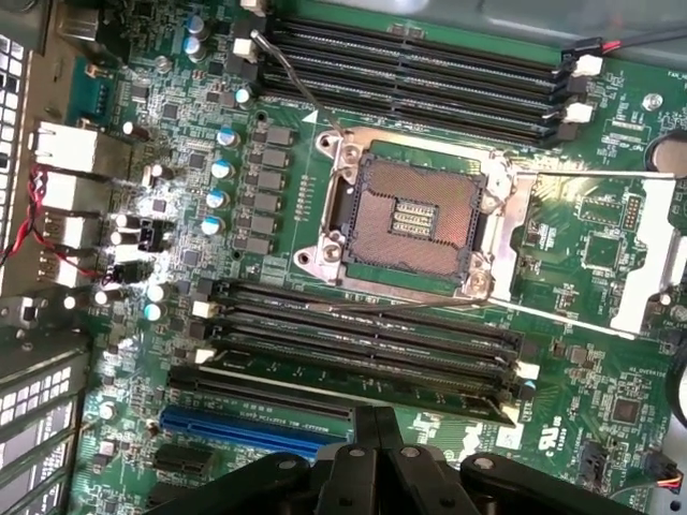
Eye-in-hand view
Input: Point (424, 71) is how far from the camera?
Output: around 19.4 cm
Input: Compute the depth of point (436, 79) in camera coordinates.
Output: around 19.5 cm
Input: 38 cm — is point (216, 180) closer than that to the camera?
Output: yep
